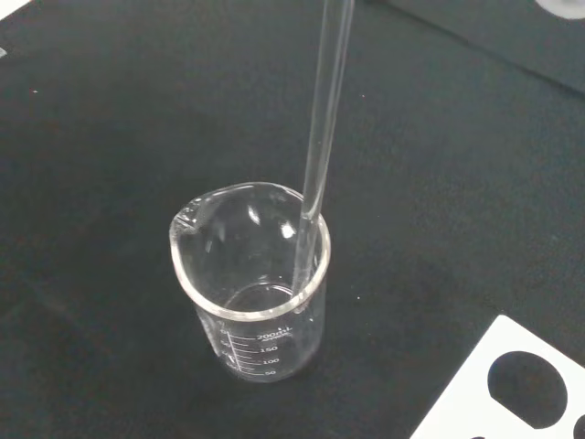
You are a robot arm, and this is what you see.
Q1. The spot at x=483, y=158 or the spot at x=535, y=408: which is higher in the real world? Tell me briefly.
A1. The spot at x=535, y=408 is higher.

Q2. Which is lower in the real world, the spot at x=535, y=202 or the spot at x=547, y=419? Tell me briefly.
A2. The spot at x=535, y=202 is lower.

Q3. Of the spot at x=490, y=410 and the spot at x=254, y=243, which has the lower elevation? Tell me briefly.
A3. It's the spot at x=254, y=243.

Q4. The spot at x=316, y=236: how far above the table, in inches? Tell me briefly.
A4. It's 3.6 inches up.

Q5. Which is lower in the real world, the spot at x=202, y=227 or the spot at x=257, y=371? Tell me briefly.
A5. The spot at x=257, y=371 is lower.

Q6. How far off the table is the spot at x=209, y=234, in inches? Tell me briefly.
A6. Its height is 3.1 inches.

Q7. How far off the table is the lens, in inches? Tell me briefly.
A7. It's 11.9 inches up.

